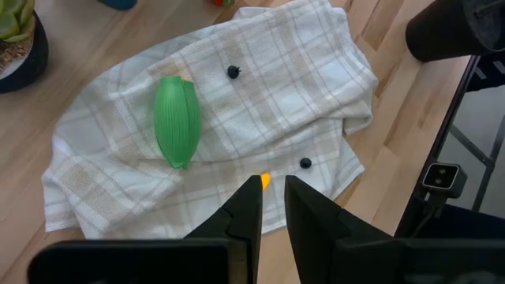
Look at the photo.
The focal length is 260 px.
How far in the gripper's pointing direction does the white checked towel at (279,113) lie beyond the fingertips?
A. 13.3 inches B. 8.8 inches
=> B
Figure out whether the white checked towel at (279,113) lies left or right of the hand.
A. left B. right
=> B
